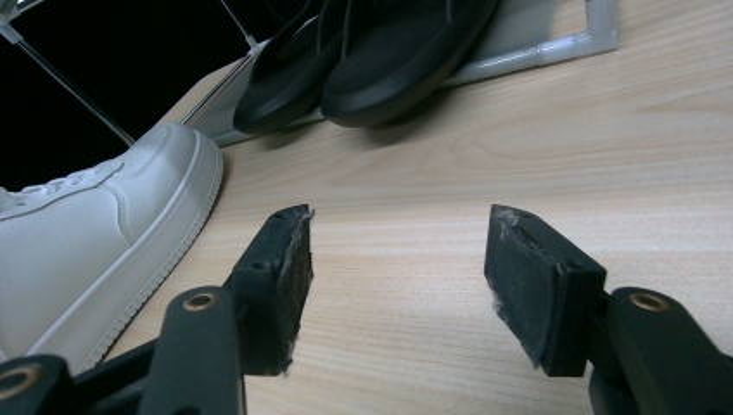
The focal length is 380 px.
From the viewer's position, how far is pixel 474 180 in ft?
0.567

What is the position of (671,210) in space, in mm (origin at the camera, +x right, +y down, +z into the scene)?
(99, 1, 120)

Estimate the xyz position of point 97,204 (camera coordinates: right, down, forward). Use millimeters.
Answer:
(-171, -1, 238)

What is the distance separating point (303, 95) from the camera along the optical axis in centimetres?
27.7

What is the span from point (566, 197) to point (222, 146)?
1.066 ft

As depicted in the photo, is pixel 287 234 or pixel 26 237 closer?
pixel 287 234

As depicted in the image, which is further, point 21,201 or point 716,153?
point 21,201

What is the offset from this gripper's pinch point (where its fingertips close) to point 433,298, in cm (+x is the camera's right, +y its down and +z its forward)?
(1.7, 2.8, 3.1)

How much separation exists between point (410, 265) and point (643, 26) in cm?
16.6

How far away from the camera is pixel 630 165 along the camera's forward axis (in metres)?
0.138

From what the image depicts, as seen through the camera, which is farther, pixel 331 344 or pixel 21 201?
pixel 21 201

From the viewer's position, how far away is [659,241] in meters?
0.116

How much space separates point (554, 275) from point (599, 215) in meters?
0.080

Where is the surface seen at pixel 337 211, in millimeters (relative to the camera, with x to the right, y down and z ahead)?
(-15, 3, 210)

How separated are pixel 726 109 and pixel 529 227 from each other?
0.113m

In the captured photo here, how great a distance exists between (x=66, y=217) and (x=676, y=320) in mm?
284

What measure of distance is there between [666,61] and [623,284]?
11.3 centimetres

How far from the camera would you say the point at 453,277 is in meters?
0.145

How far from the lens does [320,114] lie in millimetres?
291

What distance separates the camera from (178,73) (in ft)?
4.798

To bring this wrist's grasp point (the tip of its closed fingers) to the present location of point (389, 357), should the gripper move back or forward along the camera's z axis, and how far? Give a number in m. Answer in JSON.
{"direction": "forward", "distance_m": 0.024}

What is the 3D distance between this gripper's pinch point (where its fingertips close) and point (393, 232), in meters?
0.065

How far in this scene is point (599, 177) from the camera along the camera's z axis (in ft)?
0.463

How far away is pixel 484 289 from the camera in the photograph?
135 millimetres

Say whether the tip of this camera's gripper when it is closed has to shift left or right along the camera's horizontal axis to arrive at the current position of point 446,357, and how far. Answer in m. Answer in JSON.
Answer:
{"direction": "right", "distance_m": 0.018}

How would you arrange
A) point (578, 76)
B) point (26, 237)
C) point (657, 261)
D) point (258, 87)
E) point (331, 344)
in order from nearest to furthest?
point (657, 261), point (331, 344), point (578, 76), point (26, 237), point (258, 87)

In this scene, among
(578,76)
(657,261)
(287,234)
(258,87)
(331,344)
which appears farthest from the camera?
(258,87)
